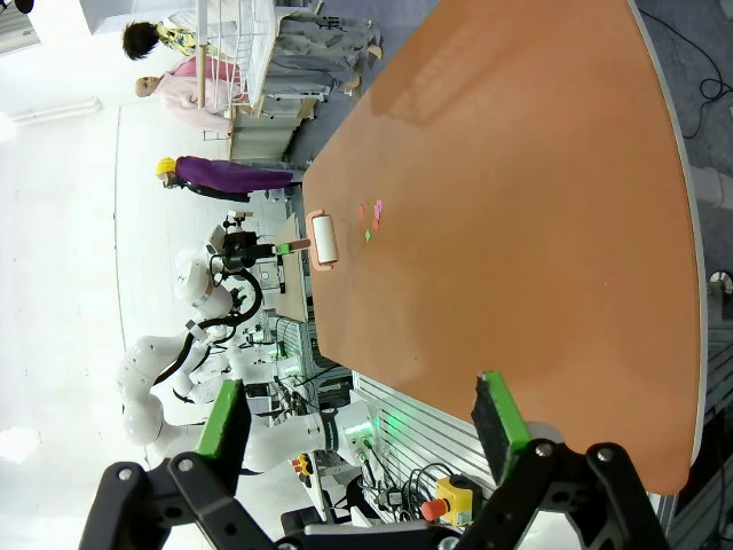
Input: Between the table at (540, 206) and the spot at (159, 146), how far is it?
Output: My estimate is 204.8in.
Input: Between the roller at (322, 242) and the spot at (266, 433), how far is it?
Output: My estimate is 22.5in.
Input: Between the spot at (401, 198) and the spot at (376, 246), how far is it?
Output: My estimate is 6.2in.
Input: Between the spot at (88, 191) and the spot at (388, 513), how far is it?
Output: My estimate is 191.0in.
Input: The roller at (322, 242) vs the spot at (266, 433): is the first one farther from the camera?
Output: no
